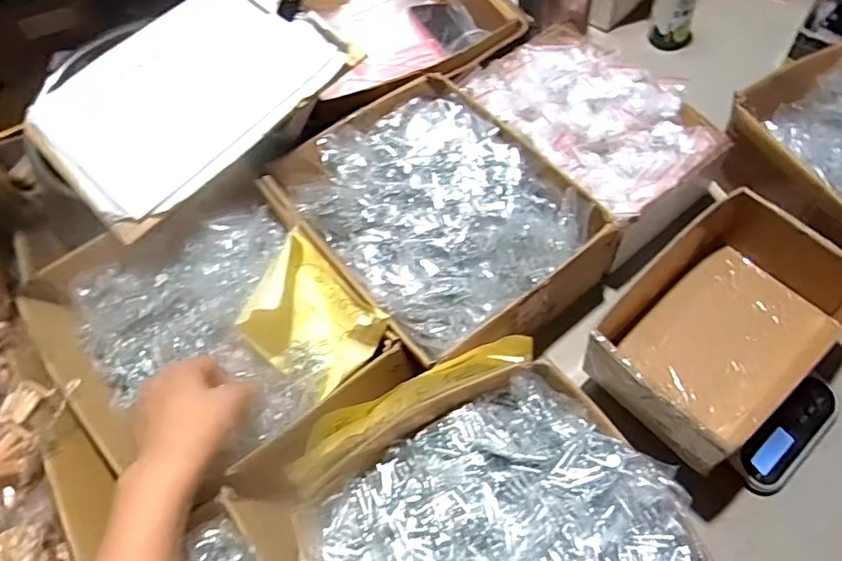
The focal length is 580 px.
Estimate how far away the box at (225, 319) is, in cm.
58.5
